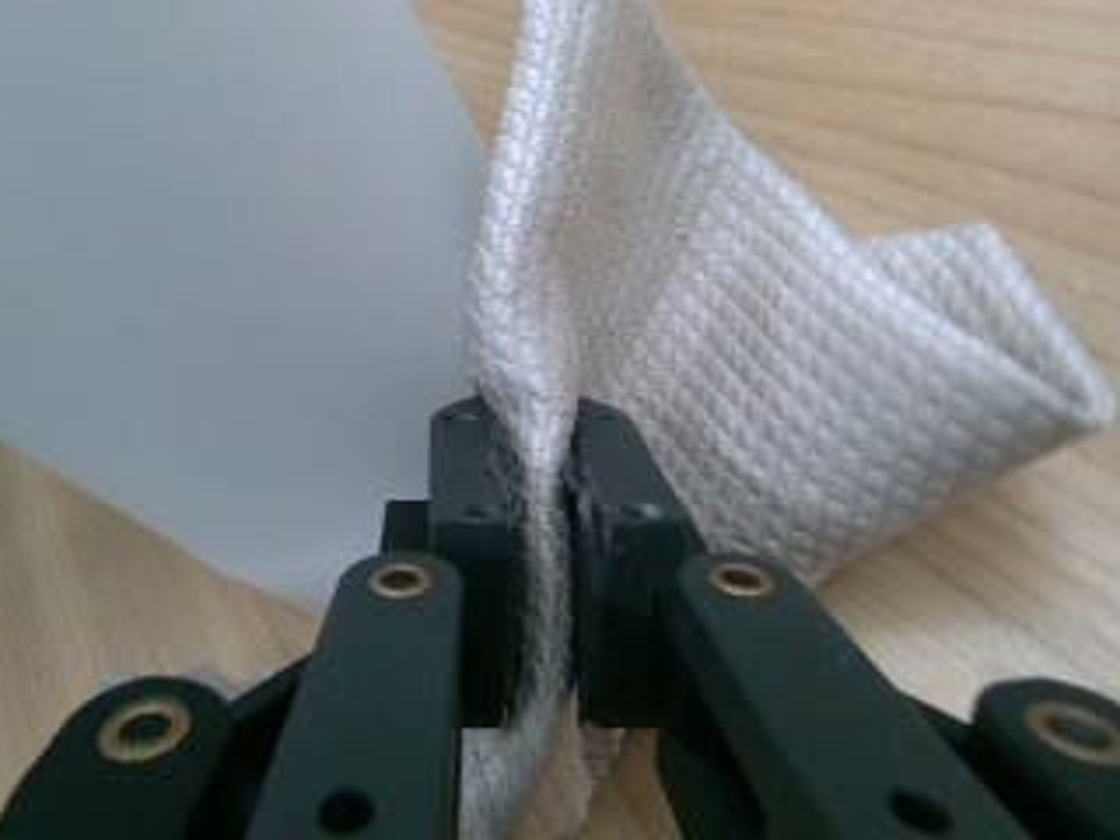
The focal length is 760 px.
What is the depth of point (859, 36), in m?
0.16
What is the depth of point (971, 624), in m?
0.10
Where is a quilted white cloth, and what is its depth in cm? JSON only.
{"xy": [778, 351], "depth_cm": 9.5}
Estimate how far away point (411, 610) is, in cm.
6.5
